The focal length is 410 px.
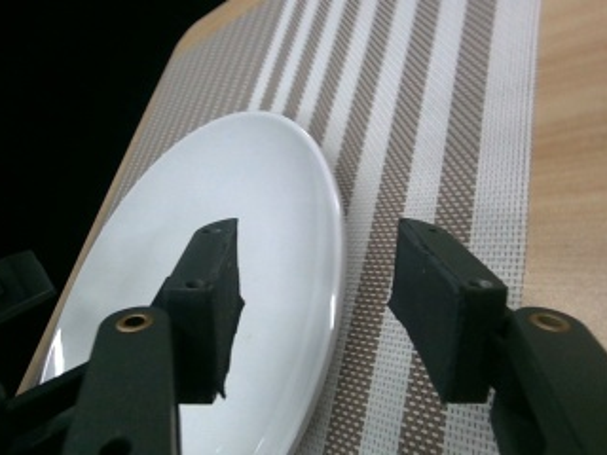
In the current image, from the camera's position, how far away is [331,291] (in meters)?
0.12

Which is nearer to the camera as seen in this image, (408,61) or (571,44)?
(571,44)

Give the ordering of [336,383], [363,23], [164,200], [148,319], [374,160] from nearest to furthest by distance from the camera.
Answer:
[148,319] < [336,383] < [374,160] < [363,23] < [164,200]

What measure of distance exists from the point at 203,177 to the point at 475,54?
0.460 ft

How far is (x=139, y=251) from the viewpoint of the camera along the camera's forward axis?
0.24 meters

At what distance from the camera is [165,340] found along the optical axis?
63 mm

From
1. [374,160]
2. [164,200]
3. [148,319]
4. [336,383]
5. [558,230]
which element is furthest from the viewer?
[164,200]

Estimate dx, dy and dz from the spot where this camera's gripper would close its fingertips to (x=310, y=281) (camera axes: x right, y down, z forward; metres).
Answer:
(-0.001, 0.013, 0.037)

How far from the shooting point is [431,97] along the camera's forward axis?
0.15 m

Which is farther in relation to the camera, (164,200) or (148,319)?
(164,200)

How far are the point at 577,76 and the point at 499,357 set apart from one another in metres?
0.09

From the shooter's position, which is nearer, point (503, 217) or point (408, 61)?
point (503, 217)

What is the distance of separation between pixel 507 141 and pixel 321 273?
6.9cm

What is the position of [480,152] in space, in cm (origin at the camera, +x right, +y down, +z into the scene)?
(5.4, -2.3, 13.0)

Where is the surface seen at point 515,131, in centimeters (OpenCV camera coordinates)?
(6.3, -2.9, 12.5)

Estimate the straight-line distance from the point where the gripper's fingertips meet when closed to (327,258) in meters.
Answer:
0.02

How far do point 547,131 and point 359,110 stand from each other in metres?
0.07

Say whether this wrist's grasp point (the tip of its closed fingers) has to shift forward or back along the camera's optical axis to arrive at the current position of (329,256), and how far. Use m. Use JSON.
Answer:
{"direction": "forward", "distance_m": 0.018}

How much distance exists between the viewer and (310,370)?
0.11 m

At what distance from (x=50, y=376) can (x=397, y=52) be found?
24.2 cm

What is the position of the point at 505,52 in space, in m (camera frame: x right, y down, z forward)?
(0.067, -0.059, 0.140)

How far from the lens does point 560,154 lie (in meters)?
0.11

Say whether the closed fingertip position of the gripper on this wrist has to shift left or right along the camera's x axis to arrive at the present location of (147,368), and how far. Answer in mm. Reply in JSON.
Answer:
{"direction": "left", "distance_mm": 25}

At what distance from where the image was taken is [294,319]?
14.8cm

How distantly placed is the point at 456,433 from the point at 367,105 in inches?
4.91

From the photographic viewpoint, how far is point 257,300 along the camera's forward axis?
0.541ft

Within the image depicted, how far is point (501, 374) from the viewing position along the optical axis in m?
0.07
